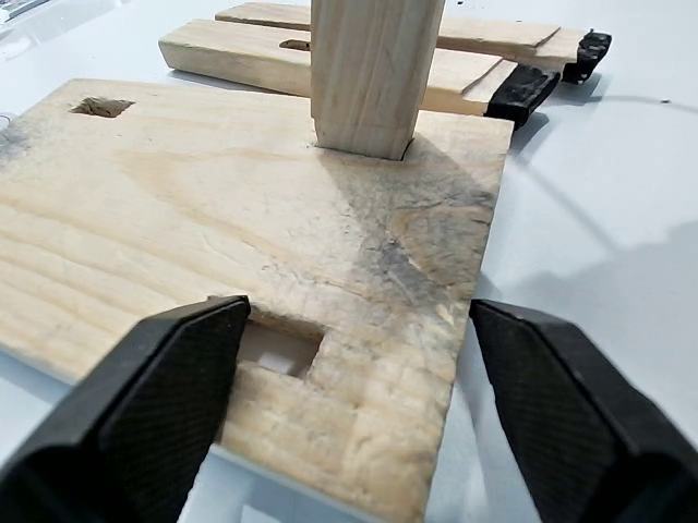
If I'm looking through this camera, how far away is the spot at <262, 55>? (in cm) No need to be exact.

22 cm or so.

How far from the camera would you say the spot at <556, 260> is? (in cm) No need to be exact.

14 cm or so.

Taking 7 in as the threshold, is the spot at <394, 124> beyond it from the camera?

No

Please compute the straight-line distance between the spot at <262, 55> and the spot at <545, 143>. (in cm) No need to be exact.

Approximately 19 cm.

